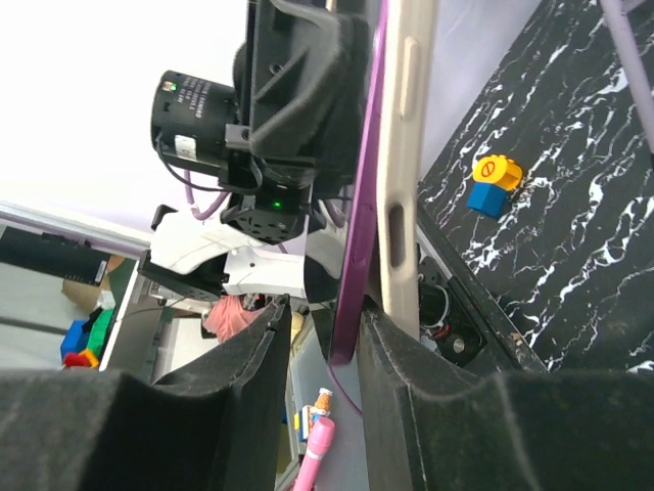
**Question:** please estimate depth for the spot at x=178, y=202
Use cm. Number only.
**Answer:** 77.0

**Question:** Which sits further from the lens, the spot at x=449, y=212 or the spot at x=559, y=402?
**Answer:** spot at x=449, y=212

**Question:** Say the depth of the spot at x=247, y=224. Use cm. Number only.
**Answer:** 34.0

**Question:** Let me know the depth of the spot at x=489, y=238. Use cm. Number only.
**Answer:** 57.1

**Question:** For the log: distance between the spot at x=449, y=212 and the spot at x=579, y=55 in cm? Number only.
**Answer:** 27.6

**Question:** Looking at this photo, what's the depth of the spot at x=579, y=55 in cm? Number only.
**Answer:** 52.3

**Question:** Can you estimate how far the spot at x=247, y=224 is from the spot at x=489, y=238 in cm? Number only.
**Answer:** 37.9

